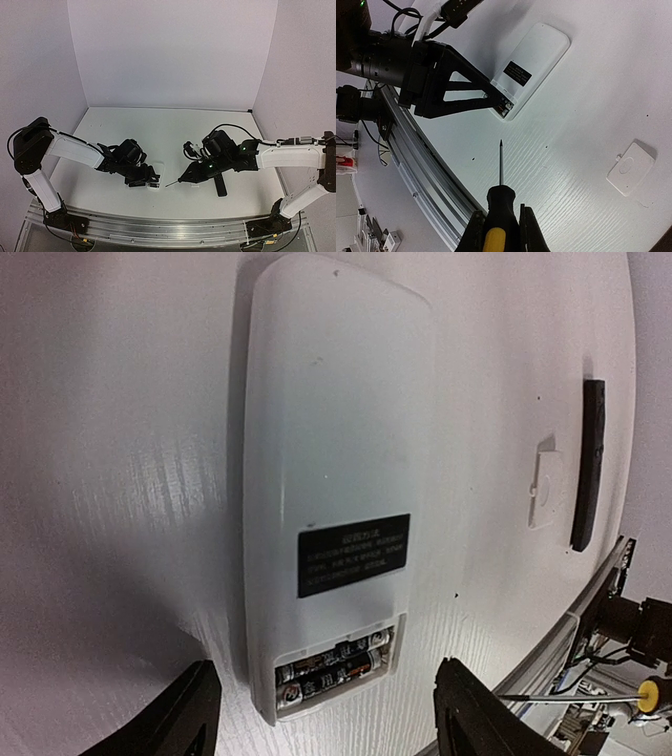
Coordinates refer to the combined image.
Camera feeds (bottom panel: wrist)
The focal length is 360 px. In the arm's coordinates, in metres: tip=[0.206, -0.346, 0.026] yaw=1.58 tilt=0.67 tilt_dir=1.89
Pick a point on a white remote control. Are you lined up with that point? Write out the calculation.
White remote control: pixel (336, 441)
Where the gripper would land if lowered straight down: (310, 669)
Gap right in the image ≈ 0.006 m
Gap up in the image ≈ 0.066 m
Image right, in the arm's axes = (cos(yaw), sin(yaw)) = (cos(1.58), sin(1.58)) = (-0.009, 1.000)
Image up, in the arm's axes = (-sin(yaw), cos(yaw)) = (-1.000, -0.009)
Move = gap right × image right + gap up × image up = 0.006 × (-0.009, 1.000) + 0.066 × (-1.000, -0.009) = (-0.066, 0.005) m
New position = tip + move = (0.206, -0.346) + (-0.066, 0.005) = (0.140, -0.341) m
Distance to move = √((-0.066)² + 0.005²) = 0.066 m
Lined up (within 0.02 m)? 0.066 ≥ 0.02, so no
